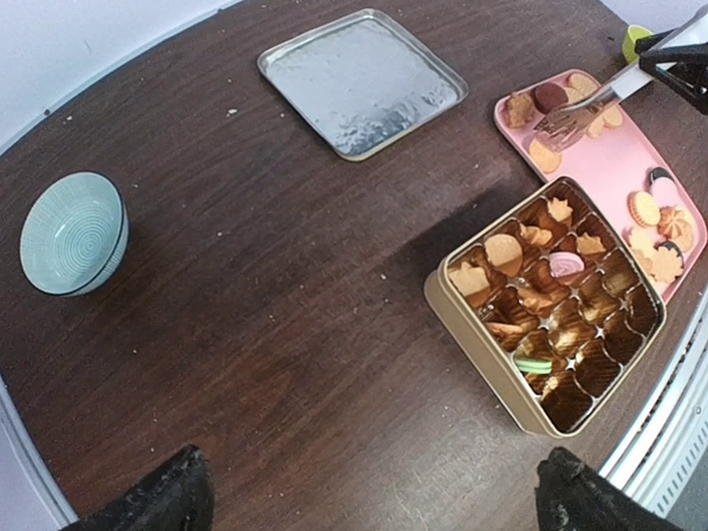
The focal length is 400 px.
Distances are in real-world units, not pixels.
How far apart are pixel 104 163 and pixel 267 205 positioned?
19.6 cm

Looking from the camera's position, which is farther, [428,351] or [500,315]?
[428,351]

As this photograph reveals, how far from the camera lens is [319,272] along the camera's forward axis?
346 mm

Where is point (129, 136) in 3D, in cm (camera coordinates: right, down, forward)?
(-24.6, -14.0, 37.4)

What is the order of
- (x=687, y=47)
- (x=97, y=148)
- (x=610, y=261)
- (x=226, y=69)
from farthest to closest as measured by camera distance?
(x=226, y=69) > (x=97, y=148) > (x=610, y=261) > (x=687, y=47)

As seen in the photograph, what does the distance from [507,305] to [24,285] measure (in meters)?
0.465

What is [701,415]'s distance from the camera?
12.86 inches

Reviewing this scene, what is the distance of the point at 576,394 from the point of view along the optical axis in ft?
0.954

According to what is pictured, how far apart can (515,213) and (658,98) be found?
468 mm

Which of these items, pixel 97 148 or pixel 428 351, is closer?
pixel 428 351

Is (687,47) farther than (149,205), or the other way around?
(149,205)

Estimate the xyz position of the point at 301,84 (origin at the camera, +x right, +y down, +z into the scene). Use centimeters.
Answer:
(-5.9, -19.9, 40.7)

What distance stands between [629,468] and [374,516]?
0.888 feet

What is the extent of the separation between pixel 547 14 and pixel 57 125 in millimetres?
737

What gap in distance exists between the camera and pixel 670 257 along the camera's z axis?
0.355 meters

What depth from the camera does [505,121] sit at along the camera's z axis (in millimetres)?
411

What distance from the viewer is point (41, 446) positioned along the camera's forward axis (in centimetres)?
26.8

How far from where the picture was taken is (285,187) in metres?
0.369

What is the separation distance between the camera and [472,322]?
0.955 ft

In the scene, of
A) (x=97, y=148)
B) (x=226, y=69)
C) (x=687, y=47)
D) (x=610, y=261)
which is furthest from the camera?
(x=226, y=69)

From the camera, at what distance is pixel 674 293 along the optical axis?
377 millimetres

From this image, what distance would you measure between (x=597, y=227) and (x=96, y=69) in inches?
24.08

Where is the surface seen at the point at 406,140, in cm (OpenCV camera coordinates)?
(5.3, -13.0, 39.8)
